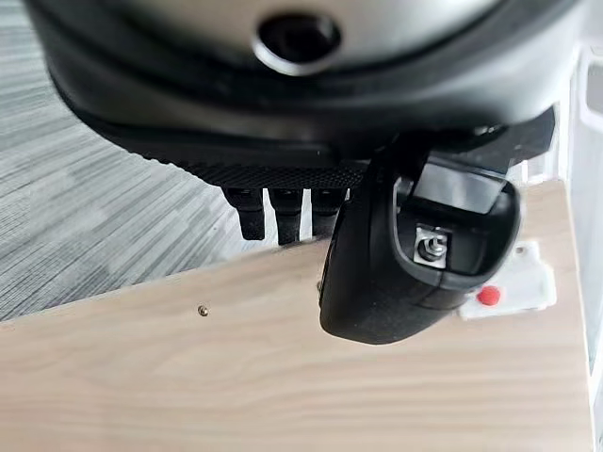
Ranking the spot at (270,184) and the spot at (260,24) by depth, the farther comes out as the spot at (270,184).
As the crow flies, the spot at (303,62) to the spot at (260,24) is 0.8cm.
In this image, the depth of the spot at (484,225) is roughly 5.6cm.
